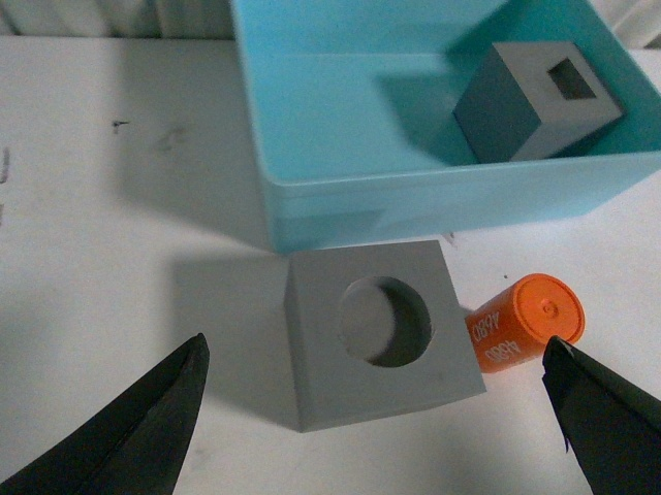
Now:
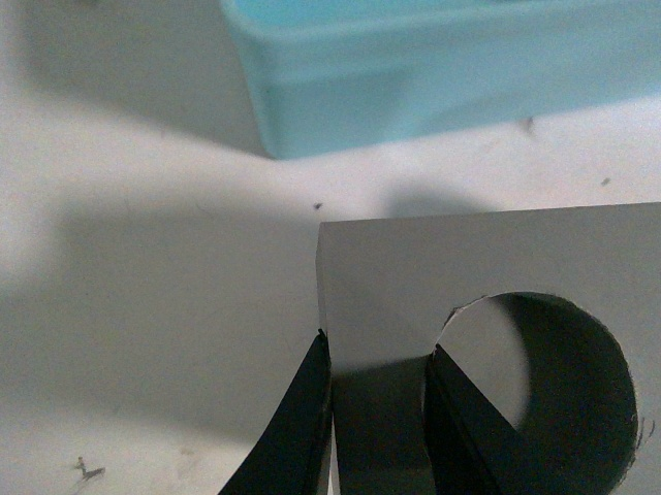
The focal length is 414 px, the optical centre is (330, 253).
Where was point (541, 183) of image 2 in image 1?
[460, 276]
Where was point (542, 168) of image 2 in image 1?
[460, 266]
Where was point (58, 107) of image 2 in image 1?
[137, 213]
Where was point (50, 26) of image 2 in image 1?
[137, 162]
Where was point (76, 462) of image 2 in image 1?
hidden
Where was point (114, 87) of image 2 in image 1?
[174, 201]
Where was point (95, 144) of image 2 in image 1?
[159, 237]
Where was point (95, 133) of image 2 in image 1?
[159, 230]
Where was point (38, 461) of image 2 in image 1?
hidden
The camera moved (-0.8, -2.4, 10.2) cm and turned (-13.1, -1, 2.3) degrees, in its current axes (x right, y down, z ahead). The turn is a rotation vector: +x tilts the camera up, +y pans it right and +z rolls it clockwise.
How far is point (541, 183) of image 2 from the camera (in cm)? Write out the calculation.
In image 1: (460, 276)
Lens distortion: small
With the camera's turn undone = (460, 276) rotated by (13.1, 1, -2.3) degrees = (469, 175)
Parallax in x = 469 - 541 = -72 px
Pixels from centre = 469 - 330 = 139 px
Depth = (focal length * move right - pixels from centre * move ahead) / parallax = (414 * (-0.8) - 139 * 10.2) / (-72) = (-331.2 - 1417.8) / (-72) = -1749 / (-72) = 24.3 cm
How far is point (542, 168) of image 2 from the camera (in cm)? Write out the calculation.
In image 1: (460, 266)
Lens distortion: small
With the camera's turn undone = (460, 266) rotated by (13.1, 1, -2.3) degrees = (469, 164)
Parallax in x = 469 - 542 = -73 px
Pixels from centre = 469 - 330 = 139 px
Depth = (focal length * move right - pixels from centre * move ahead) / parallax = (414 * (-0.8) - 139 * 10.2) / (-73) = (-331.2 - 1417.8) / (-73) = -1749 / (-73) = 24.0 cm
